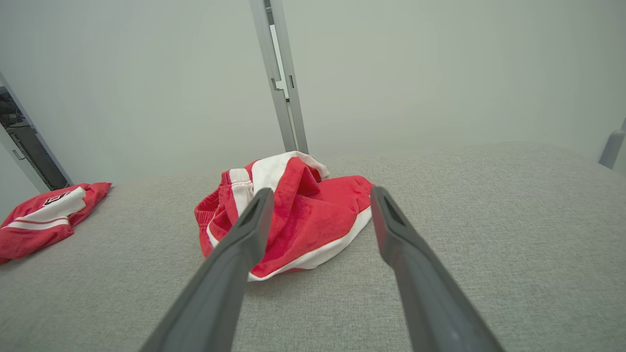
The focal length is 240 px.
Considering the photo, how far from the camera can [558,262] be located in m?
0.211

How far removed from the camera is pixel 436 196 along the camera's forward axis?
0.318m

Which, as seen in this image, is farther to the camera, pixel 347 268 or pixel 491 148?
pixel 491 148

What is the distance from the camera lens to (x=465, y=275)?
0.216m

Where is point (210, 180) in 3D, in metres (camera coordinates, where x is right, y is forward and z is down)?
(-0.199, 0.467, 0.011)

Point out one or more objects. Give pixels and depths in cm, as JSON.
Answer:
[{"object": "garment", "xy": [313, 220], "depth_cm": 23.8}]

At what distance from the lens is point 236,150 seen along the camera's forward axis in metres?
0.845

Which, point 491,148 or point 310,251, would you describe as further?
point 491,148

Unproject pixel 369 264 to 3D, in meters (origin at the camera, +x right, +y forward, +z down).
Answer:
(0.056, 0.240, 0.089)

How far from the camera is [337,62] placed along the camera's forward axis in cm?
67.0

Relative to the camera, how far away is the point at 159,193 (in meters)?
0.451

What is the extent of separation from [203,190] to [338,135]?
46.9 cm

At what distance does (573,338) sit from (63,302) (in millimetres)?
485

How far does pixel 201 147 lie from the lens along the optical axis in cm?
85.5

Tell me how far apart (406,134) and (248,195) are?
64.2cm

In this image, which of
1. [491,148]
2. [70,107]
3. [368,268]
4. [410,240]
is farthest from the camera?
[70,107]

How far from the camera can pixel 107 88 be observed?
787 millimetres

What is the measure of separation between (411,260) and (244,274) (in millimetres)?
52
